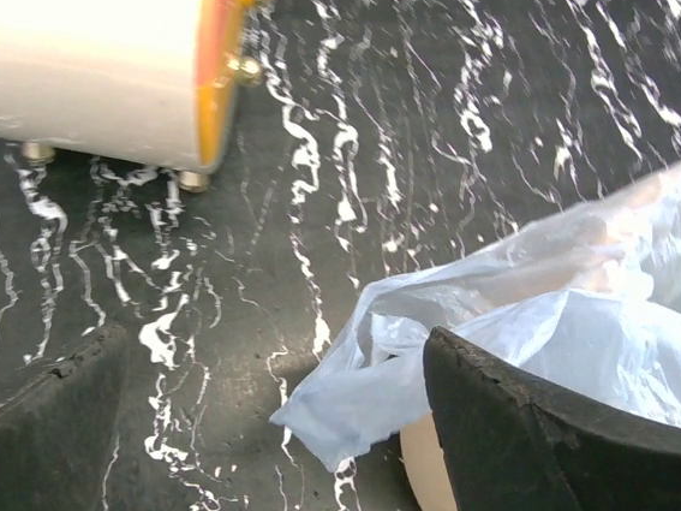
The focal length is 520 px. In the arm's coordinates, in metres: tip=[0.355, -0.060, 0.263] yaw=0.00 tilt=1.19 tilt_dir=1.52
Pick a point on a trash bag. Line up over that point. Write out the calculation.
Trash bag: pixel (586, 312)
Spot straight below the gripper: (229, 402)
Gap right in the image ≈ 0.080 m
Gap up in the image ≈ 0.005 m
Image right, in the arm's axes = (cos(yaw), sin(yaw)) = (cos(0.00), sin(0.00)) = (1.000, 0.000)
Image up, in the arm's axes = (-sin(yaw), cos(yaw)) = (0.000, 1.000)
Move = gap right × image right + gap up × image up = 0.080 × (1.000, 0.000) + 0.005 × (0.000, 1.000) = (0.080, 0.005) m
Target = tip + move = (0.355, -0.060) + (0.080, 0.005) = (0.435, -0.055) m
Length of the move = √(0.080² + 0.005²) = 0.080 m
Lined up before moving (within 0.02 m)? 0.080 ≥ 0.02, so no
